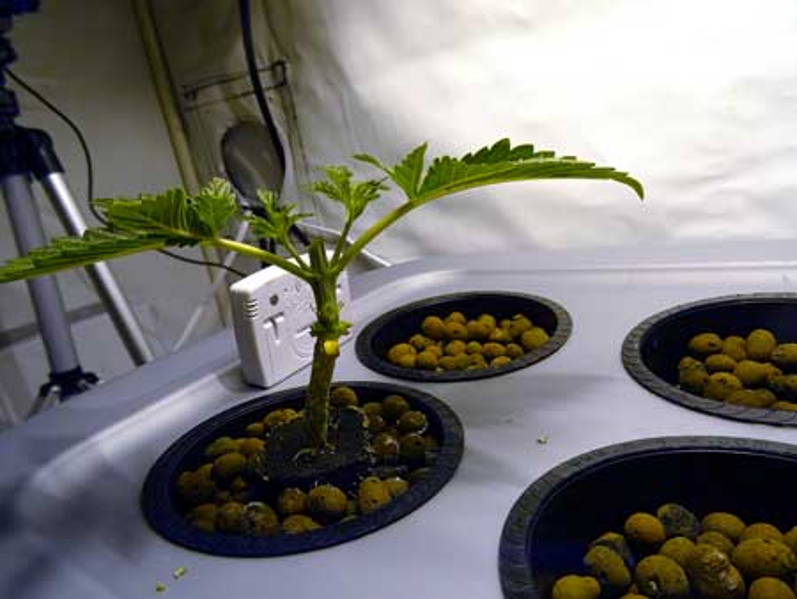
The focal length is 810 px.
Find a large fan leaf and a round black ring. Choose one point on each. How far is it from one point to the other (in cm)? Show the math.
Large fan leaf: pixel (489, 169), depth ≈ 34.5 cm
Round black ring: pixel (307, 541), depth ≈ 35.7 cm
Difference in the image plane ≈ 18.1 cm
Depth difference = 35.7 − 34.5 = 1.2 cm
Straight-line distance = √(difference in the image plane² + depth difference²) = √(18.1² + 1.2²) = 18.1 cm
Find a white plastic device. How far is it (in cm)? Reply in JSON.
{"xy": [277, 323], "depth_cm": 48.2}
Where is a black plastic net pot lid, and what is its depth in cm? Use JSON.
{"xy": [470, 309], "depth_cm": 56.9}
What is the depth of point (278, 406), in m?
0.461
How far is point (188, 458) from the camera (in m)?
0.425
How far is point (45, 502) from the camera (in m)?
0.398
